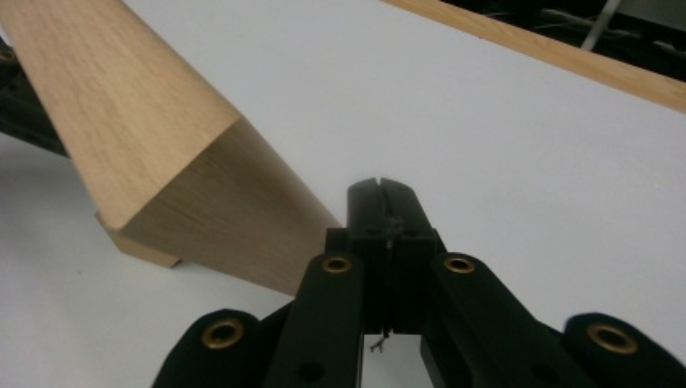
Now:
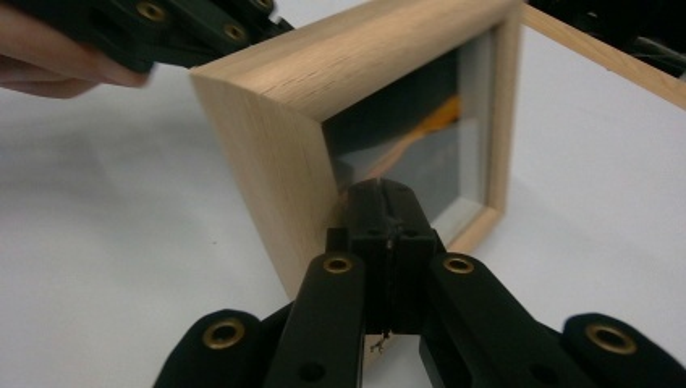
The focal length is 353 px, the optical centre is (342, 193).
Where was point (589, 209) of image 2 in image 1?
[464, 167]
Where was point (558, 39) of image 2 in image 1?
[441, 18]
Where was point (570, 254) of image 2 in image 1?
[445, 213]
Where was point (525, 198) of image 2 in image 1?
[401, 168]
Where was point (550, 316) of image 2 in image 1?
hidden
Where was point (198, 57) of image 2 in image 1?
moved
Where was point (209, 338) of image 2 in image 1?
on the gripper
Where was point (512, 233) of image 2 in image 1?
hidden
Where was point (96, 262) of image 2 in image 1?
out of view
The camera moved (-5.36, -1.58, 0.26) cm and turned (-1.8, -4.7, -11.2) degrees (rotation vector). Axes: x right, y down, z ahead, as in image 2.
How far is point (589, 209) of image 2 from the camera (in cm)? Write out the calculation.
Same point in image 1: (464, 167)
Lens distortion: small
Corrected for the turn = (464, 167) rotated by (1.8, 4.7, 11.2) degrees = (501, 183)
Shift in x = 501 - 589 = -88 px
Pixels from centre = 501 - 342 = 159 px
Depth = (focal length × move right - pixels from centre × move ahead) / shift = (353 × (-5.36) - 159 × 0.26) / (-88) = (-1892.08 - 41.34) / (-88) = -1933.42 / (-88) = 22.0 cm
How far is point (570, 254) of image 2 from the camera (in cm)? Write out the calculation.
Same point in image 1: (445, 213)
Lens distortion: small
Corrected for the turn = (445, 213) rotated by (1.8, 4.7, 11.2) degrees = (472, 225)
Shift in x = 472 - 570 = -98 px
Pixels from centre = 472 - 342 = 130 px
Depth = (focal length × move right - pixels from centre × move ahead) / shift = (353 × (-5.36) - 130 × 0.26) / (-98) = (-1892.08 - 33.8) / (-98) = -1925.88 / (-98) = 19.7 cm
